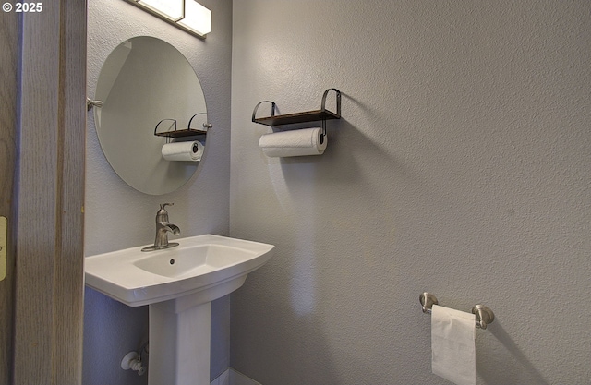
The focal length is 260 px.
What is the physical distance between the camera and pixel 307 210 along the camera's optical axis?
129 cm

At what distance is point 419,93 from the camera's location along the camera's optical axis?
1.02 meters

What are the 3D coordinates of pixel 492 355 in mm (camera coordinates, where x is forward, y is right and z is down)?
(910, 680, 564)

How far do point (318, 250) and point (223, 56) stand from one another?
1.22 m

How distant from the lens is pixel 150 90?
1191mm

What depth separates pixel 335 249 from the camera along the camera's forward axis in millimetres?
1213

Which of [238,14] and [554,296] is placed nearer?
[554,296]

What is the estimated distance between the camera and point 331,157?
1216 millimetres

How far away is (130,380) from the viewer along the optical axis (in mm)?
1131

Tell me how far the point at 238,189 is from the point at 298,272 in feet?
1.91

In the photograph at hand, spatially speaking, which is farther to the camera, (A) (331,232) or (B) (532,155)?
(A) (331,232)

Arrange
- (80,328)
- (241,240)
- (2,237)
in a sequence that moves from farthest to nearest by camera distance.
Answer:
(241,240)
(80,328)
(2,237)

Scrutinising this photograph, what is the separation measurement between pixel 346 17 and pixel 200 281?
1.24 metres

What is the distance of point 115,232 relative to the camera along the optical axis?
1.08 m

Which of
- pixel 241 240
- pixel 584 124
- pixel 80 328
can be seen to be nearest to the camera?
pixel 80 328

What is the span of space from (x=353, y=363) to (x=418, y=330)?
342 millimetres

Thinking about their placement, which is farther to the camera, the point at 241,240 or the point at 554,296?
the point at 241,240

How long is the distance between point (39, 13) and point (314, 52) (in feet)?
3.68

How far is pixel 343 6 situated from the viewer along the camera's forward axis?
119 cm

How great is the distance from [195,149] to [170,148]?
12cm

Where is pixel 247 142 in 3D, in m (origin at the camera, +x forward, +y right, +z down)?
(1.49, -0.27, -0.28)

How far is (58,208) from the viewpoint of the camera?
1.14 ft

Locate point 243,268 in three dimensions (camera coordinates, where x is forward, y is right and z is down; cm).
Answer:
(96, -19, 28)
